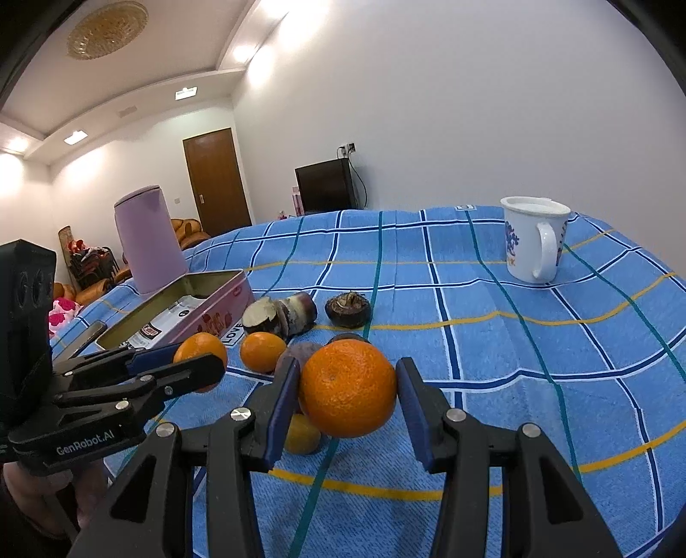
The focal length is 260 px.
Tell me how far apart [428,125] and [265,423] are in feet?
5.163

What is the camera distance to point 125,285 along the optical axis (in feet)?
1.613

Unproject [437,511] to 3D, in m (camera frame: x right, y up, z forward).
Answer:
(0.047, -0.113, 0.097)

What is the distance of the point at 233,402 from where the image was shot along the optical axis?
18.8cm

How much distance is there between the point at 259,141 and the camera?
2986 mm

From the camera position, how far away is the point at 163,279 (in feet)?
1.518

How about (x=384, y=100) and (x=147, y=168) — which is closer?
(x=384, y=100)

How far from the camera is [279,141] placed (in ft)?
8.422

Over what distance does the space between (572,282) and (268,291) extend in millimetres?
422

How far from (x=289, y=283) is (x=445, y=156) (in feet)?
4.205

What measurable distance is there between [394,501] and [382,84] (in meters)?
1.870

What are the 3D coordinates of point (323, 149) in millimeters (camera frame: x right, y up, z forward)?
(-200, 1273, 2036)

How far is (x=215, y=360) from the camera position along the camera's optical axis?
13.7 cm

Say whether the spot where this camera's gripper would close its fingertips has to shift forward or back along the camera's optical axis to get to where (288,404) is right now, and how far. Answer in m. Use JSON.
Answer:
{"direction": "back", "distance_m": 0.037}

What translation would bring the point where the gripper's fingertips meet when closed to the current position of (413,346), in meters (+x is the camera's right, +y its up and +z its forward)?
(0.056, -0.007, 0.089)

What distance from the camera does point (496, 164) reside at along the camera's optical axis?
39.73 inches

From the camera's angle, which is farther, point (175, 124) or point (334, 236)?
point (175, 124)

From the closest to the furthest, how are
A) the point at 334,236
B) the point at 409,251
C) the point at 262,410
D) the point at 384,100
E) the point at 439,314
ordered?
the point at 262,410, the point at 439,314, the point at 409,251, the point at 334,236, the point at 384,100

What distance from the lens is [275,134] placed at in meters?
2.571

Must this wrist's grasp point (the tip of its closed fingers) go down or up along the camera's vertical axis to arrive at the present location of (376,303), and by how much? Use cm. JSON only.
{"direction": "up", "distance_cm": 2.8}

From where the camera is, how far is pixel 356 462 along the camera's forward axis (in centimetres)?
13.3

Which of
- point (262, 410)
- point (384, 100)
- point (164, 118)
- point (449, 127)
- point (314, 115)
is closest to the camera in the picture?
point (262, 410)

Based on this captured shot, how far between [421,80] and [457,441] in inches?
64.80

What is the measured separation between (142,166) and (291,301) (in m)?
4.664

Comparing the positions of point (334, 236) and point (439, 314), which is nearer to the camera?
point (439, 314)

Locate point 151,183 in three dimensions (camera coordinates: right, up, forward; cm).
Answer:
(-314.1, 181.3, 309.2)

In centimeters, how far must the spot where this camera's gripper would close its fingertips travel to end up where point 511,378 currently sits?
12.2
